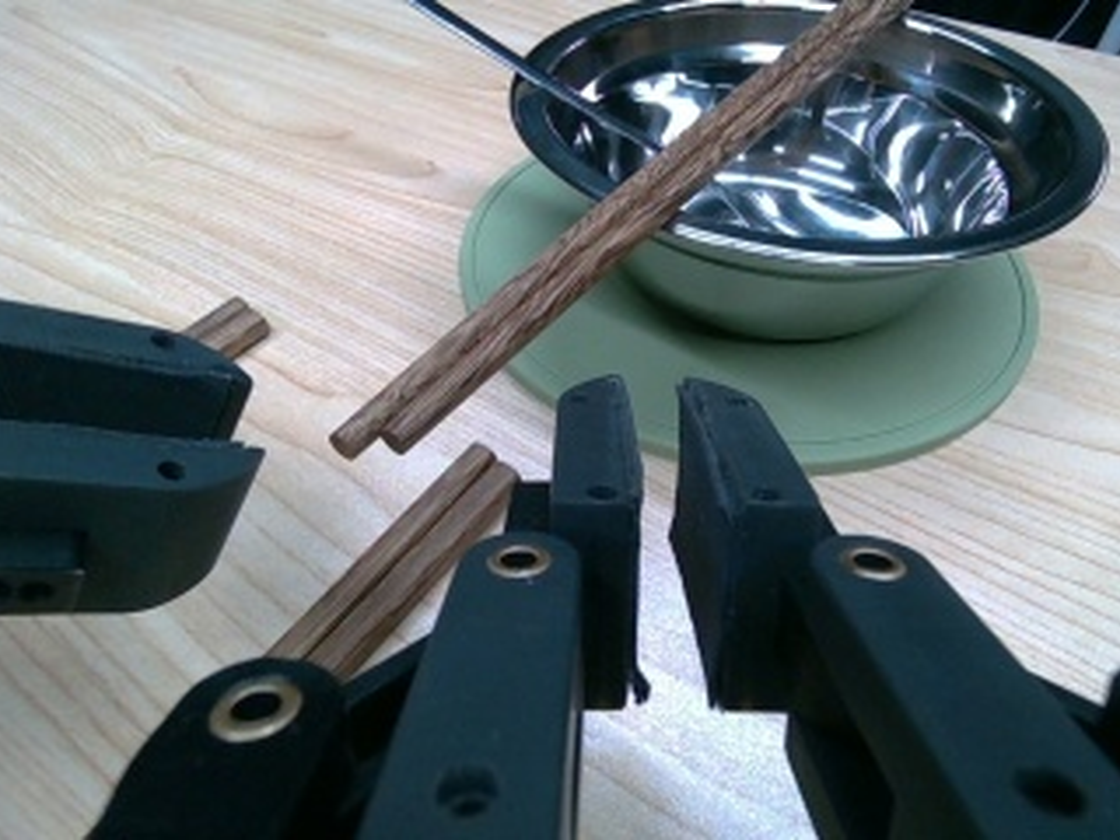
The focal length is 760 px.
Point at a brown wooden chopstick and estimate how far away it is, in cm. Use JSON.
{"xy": [404, 565], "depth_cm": 14.7}
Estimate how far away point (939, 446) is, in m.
0.17
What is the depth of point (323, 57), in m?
0.32
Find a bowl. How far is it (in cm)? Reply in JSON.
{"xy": [932, 162], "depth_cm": 20.4}
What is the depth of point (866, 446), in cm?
17.1
